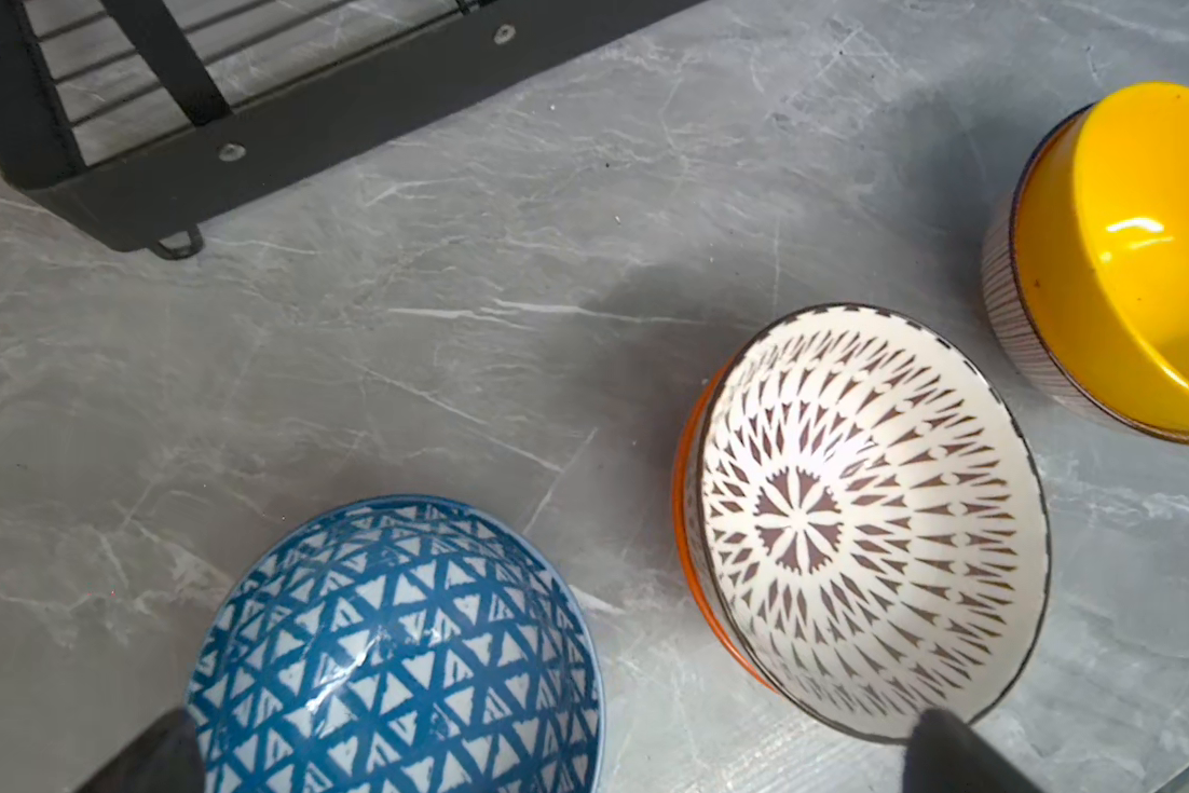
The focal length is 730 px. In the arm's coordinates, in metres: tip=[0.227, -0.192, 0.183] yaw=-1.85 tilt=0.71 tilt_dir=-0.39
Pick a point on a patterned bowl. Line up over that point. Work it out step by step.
Patterned bowl: pixel (393, 691)
Where the gripper would land: (523, 615)
Gap right in the image: about -0.043 m
Gap up in the image: about -0.025 m
Image right, in the arm's axes = (cos(yaw), sin(yaw)) = (cos(-1.85), sin(-1.85)) = (-0.276, -0.961)
Image up, in the arm's axes = (-sin(yaw), cos(yaw)) = (0.961, -0.276)
Move = gap right * image right + gap up * image up = -0.043 * (-0.276, -0.961) + (-0.025) * (0.961, -0.276) = (-0.012, 0.048) m
Goal = tip + move = (0.227, -0.192) + (-0.012, 0.048) = (0.215, -0.144) m
Length of the move = sqrt((-0.012)^2 + 0.048^2) = 0.049 m
Lined up before moving (within 0.02 m)? 0.049 >= 0.02, so no
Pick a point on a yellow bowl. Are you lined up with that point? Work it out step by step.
Yellow bowl: pixel (1184, 259)
Where the gripper would land: (523, 615)
Gap right in the image: about 0.242 m
Gap up in the image: about 0.113 m
Image right, in the arm's axes = (cos(yaw), sin(yaw)) = (cos(-1.85), sin(-1.85)) = (-0.276, -0.961)
Image up, in the arm's axes = (-sin(yaw), cos(yaw)) = (0.961, -0.276)
Move = gap right * image right + gap up * image up = 0.242 * (-0.276, -0.961) + 0.113 * (0.961, -0.276) = (0.042, -0.264) m
Goal = tip + move = (0.227, -0.192) + (0.042, -0.264) = (0.269, -0.456) m
Length of the move = sqrt(0.042^2 + (-0.264)^2) = 0.267 m
Lined up (within 0.02 m)? 0.267 >= 0.02, so no
